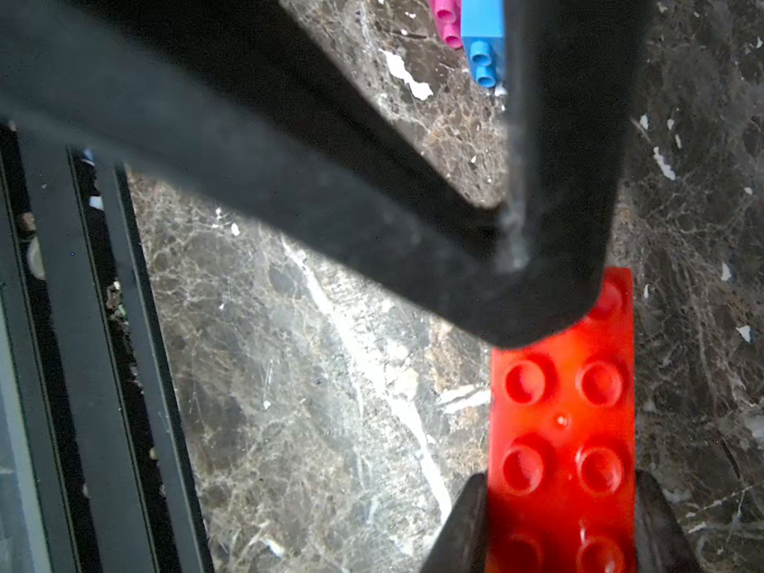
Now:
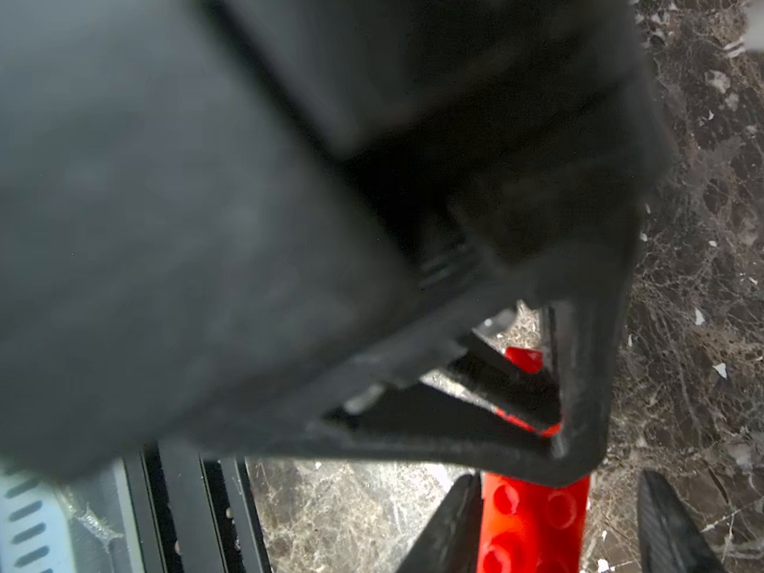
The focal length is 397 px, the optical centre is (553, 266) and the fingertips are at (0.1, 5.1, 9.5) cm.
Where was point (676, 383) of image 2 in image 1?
[694, 343]
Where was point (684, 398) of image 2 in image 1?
[701, 361]
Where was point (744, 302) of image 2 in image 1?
out of view
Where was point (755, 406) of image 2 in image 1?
out of view
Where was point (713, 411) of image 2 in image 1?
[732, 377]
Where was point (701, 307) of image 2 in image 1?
[729, 261]
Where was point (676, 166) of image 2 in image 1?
[714, 96]
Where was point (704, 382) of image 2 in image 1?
[725, 345]
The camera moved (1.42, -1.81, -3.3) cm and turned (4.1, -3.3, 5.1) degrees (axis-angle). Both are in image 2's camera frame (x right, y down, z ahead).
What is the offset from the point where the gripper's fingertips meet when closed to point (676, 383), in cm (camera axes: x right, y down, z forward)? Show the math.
In image 1: (694, 343)
Lens distortion: small
Corrected for the turn = (694, 343) rotated by (-4.1, 3.3, -5.1) degrees = (731, 361)
Shift in x = 731 − 676 = 55 px
Pixels from centre = 731 − 553 = 178 px
Depth = (focal length × move right − pixels from centre × move ahead) / shift = (397 × 1.42 − 178 × (-3.3)) / 55 = (563.74 − (-587.4)) / 55 = 1151.14 / 55 = 20.9 cm
Right of the camera ≈ 6.5 cm
Down from the camera ≈ 5.8 cm
From the fingertips = (right, down, depth) − fingertips = (6.5, 5.8, 20.9) − (0.1, 5.1, 9.5) = (6.4, 0.7, 11.4) cm
Between the fingers? no
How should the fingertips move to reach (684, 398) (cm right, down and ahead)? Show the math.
In image 1: (701, 361)
Lens distortion: small
Corrected for the turn = (701, 361) rotated by (-4.1, 3.3, -5.1) degrees = (740, 379)
Shift in x = 740 − 684 = 56 px
Pixels from centre = 740 − 553 = 187 px
Depth = (focal length × move right − pixels from centre × move ahead) / shift = (397 × 1.42 − 187 × (-3.3)) / 56 = (563.74 − (-617.1)) / 56 = 1180.84 / 56 = 21.1 cm
Right of the camera ≈ 7.0 cm
Down from the camera ≈ 6.6 cm
From the fingertips = (right, down, depth) − fingertips = (7.0, 6.6, 21.1) − (0.1, 5.1, 9.5) = (6.9, 1.5, 11.6) cm
Between the fingers? no
